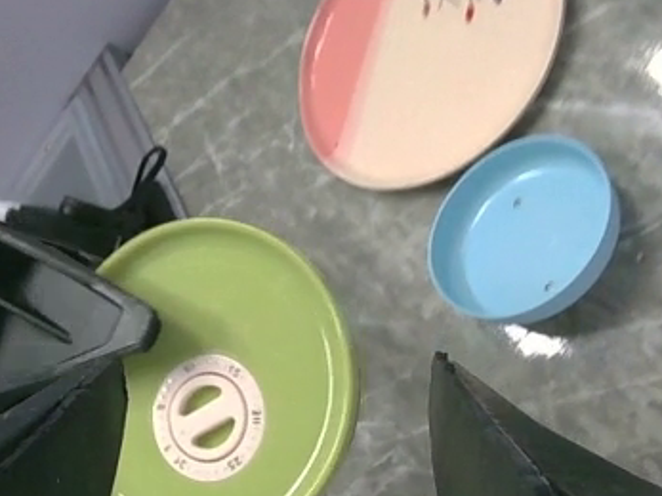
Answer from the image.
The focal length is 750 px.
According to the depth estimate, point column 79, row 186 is 30.9 inches from the camera.
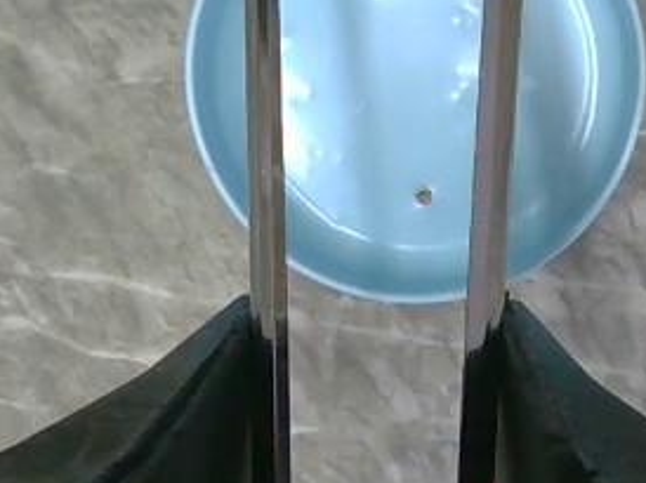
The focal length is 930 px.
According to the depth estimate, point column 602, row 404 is 3.8 inches from the camera.
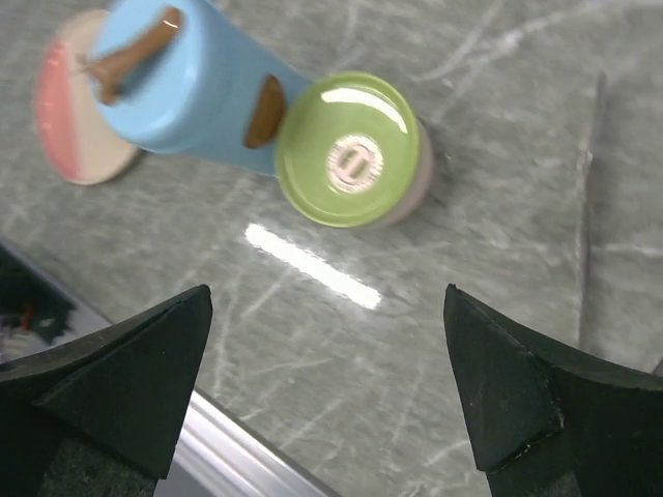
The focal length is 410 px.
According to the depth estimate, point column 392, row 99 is 11.3 inches from the camera.
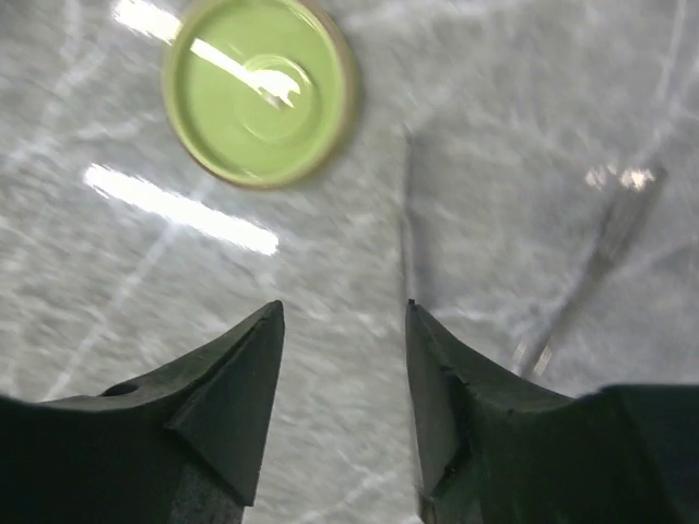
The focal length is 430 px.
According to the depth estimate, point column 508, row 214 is 10.1 inches from the camera.
